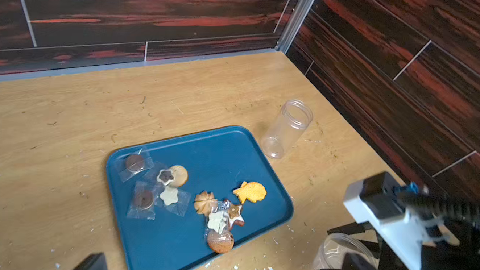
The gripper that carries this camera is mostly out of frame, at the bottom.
Q: How far is the tray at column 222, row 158 laterally from where the fingertips are (meters)?
A: 0.006 right
Q: how far forward along the approach axis is the tray relative to the finger tips
Use meters. Leave out the unit.
A: 0.361
